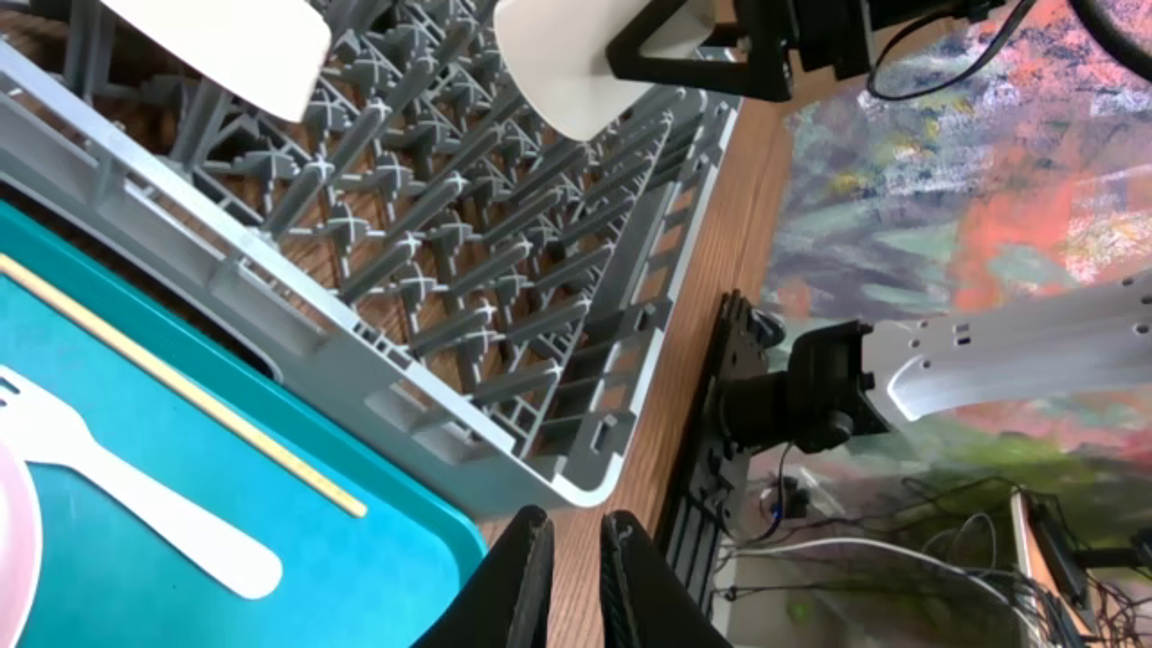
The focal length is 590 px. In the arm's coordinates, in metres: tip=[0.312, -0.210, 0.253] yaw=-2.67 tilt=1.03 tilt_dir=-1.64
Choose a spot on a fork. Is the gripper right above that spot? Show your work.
Fork: at (45, 434)
Spot straight below the gripper: (228, 539)
Error right in the image ~ -0.075 m
Error up in the image ~ 0.040 m
Image right, in the arm's axes = (cos(yaw), sin(yaw)) = (cos(-2.67), sin(-2.67)) = (-0.891, -0.454)
Image up, in the arm's axes = (-sin(yaw), cos(yaw)) = (0.454, -0.891)
Move = error right * image right + error up * image up = -0.075 * (-0.891, -0.454) + 0.040 * (0.454, -0.891) = (0.085, -0.002) m
Goal = tip + move = (0.312, -0.210) + (0.085, -0.002) = (0.397, -0.212) m
Distance to move = sqrt(0.085**2 + (-0.002)**2) = 0.085 m
Lined up (within 0.02 m)? 0.085 >= 0.02, so no
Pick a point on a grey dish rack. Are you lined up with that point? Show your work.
Grey dish rack: at (434, 252)
Spot straight below the gripper: (228, 539)
Error right in the image ~ 0.091 m
Error up in the image ~ 0.187 m
Image right, in the arm's axes = (cos(yaw), sin(yaw)) = (cos(-2.67), sin(-2.67)) = (-0.891, -0.454)
Image up, in the arm's axes = (-sin(yaw), cos(yaw)) = (0.454, -0.891)
Move = error right * image right + error up * image up = 0.091 * (-0.891, -0.454) + 0.187 * (0.454, -0.891) = (0.004, -0.208) m
Goal = tip + move = (0.312, -0.210) + (0.004, -0.208) = (0.316, -0.418) m
Distance to move = sqrt(0.004**2 + (-0.208)**2) = 0.208 m
Lined up (within 0.02 m)? 0.208 >= 0.02, so no
